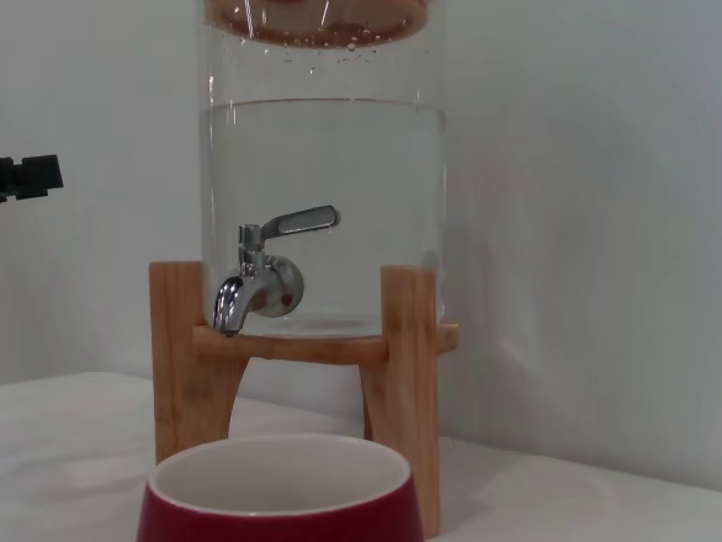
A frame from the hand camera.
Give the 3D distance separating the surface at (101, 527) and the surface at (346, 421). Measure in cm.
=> 27.1 cm
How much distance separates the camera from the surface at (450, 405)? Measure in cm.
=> 59.1 cm
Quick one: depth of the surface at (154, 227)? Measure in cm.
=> 81.4 cm
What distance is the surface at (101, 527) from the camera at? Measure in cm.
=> 41.5 cm
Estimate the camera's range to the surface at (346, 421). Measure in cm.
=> 65.3 cm
